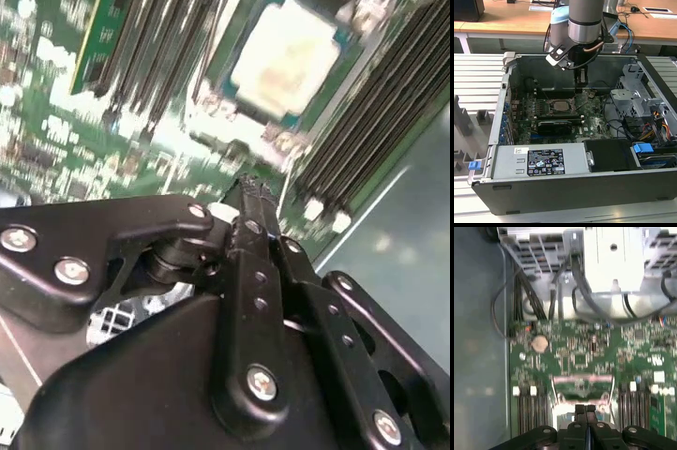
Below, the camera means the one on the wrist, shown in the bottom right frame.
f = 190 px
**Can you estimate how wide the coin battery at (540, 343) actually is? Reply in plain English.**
Best guess: 0.8 inches.

